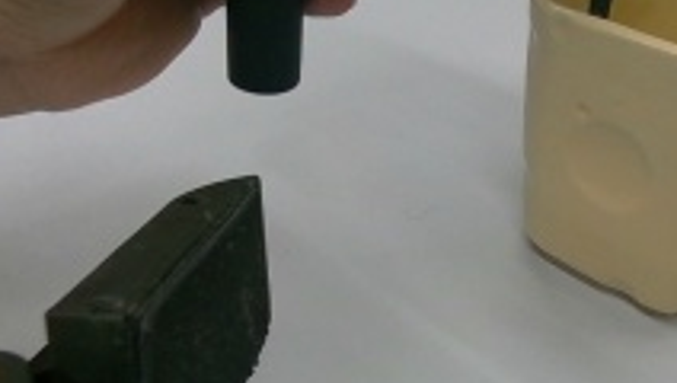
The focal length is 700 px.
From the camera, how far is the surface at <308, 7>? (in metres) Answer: Roughly 0.225 m from the viewpoint.
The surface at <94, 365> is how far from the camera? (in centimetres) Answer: Approximately 7.1 cm.
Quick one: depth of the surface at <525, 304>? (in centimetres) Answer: Roughly 25.3 cm.
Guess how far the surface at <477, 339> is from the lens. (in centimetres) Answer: About 24.4 cm from the camera.
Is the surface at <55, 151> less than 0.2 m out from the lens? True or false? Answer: False.
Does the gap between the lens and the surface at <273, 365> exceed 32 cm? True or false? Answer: False.
